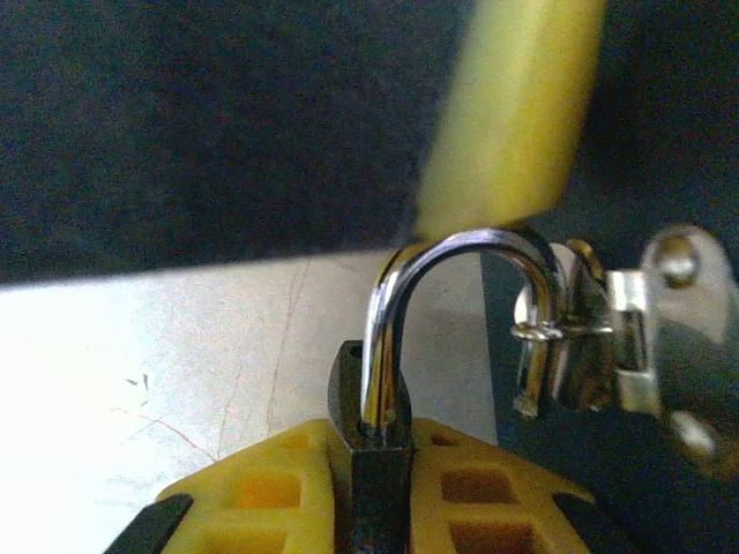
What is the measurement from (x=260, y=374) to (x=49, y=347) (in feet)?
0.164

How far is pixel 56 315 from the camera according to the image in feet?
0.347

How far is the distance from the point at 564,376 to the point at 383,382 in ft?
0.083

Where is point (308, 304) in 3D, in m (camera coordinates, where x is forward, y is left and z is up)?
(0.108, 0.013, -0.006)

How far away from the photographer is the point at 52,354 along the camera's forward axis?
0.106 metres

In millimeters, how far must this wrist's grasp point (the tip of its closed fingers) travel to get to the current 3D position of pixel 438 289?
40

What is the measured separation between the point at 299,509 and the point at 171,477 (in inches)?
2.41

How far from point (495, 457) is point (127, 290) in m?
0.088

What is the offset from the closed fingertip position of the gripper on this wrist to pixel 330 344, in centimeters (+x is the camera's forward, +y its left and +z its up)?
(1.5, 0.9, 1.9)

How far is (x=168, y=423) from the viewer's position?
0.107 m

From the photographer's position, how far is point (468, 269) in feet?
0.359

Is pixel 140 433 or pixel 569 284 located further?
pixel 140 433

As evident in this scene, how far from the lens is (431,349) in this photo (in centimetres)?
10.9

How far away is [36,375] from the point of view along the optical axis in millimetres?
106

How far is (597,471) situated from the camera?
0.215ft

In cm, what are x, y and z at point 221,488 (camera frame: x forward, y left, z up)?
(6.6, 2.1, -3.1)

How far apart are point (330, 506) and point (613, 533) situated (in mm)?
36

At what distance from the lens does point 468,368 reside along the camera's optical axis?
110mm

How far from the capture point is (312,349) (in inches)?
4.25

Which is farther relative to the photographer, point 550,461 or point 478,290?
point 478,290

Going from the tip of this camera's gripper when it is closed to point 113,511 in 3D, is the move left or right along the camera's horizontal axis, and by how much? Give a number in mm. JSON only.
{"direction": "left", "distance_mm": 61}

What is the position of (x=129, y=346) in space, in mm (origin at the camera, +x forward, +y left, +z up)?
(106, 55, -16)

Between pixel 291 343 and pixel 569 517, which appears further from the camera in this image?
pixel 291 343
